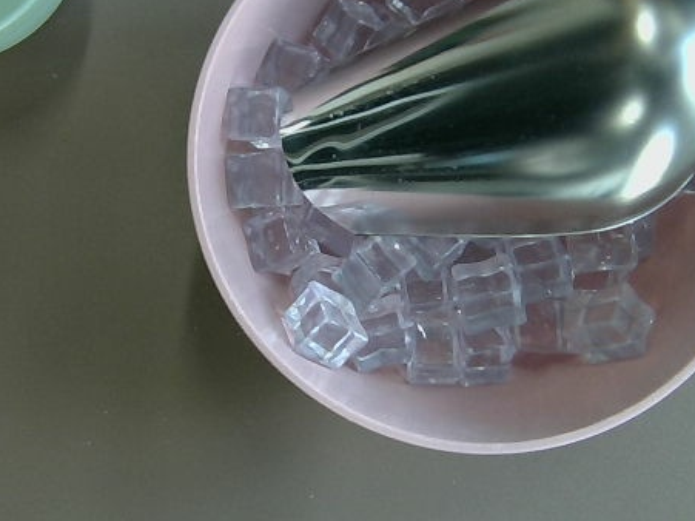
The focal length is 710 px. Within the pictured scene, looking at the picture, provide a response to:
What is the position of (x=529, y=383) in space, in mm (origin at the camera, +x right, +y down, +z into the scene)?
(71, 48, 286)

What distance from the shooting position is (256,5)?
251 millimetres

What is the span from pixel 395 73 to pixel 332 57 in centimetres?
3.8

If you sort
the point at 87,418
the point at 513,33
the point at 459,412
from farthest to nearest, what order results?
1. the point at 87,418
2. the point at 459,412
3. the point at 513,33

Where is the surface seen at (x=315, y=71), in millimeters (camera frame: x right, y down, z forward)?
(-13, -74, 279)

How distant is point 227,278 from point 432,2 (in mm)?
139

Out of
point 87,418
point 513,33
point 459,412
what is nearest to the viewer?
point 513,33

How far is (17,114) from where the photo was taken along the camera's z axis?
0.334 meters

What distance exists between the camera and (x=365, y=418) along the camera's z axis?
0.238m

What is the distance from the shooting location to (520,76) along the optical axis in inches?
9.49

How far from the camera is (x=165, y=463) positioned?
1.075 ft

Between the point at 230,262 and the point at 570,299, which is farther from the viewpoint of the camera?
the point at 570,299

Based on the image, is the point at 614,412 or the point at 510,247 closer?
the point at 614,412

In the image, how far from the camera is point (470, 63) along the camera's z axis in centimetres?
24.7

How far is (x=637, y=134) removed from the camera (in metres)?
0.235

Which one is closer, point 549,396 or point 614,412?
point 614,412

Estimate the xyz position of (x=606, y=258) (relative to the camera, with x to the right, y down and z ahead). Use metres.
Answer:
(0.098, -0.001, 0.279)

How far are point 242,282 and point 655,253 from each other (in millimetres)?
160

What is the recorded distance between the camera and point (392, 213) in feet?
0.873

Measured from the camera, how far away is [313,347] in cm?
26.6

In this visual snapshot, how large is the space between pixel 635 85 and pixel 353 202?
10.1 cm

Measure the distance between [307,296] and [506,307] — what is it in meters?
0.078

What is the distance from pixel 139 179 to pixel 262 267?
10.0 centimetres
